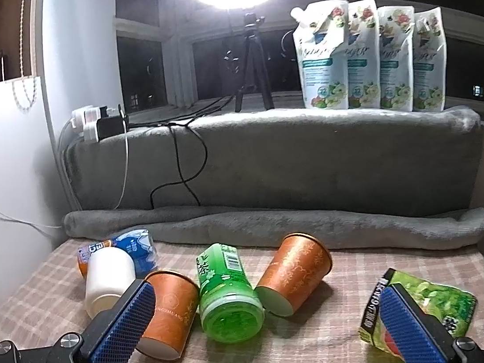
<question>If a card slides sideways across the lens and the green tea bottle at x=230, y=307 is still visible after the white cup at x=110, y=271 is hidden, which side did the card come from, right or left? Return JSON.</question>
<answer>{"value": "left"}</answer>
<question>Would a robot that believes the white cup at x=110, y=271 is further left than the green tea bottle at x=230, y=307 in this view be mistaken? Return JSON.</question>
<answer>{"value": "no"}</answer>
